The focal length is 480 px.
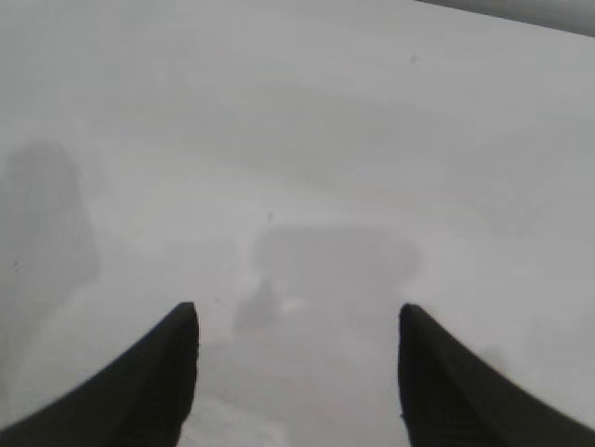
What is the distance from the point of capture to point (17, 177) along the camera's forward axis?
29.7cm

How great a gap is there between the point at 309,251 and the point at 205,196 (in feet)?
0.233

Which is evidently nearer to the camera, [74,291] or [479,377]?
[479,377]

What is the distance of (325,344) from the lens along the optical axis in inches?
10.38

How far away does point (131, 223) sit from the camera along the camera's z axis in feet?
0.939

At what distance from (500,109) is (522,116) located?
0.043 ft

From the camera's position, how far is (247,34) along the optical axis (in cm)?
31.1

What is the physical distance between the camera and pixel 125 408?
7.5 centimetres

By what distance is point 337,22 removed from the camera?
1.018 feet

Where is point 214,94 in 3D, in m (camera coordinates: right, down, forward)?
(-0.054, -0.075, 0.302)

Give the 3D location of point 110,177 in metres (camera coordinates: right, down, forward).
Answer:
(-0.116, -0.022, 0.293)

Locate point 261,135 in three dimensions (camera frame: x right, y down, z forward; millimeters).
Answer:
(-24, -48, 294)

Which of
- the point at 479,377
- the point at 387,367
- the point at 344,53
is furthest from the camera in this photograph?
the point at 344,53

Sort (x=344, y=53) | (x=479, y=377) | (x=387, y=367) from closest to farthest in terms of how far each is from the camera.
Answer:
(x=479, y=377), (x=387, y=367), (x=344, y=53)

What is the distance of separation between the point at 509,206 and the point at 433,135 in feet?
0.195

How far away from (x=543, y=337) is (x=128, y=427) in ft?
0.799

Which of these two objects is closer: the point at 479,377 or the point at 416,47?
the point at 479,377

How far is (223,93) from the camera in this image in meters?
0.302

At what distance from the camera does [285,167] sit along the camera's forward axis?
0.946ft

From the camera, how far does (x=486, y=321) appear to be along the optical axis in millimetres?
261

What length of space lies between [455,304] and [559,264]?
0.203 ft

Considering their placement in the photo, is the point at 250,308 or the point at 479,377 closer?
the point at 479,377
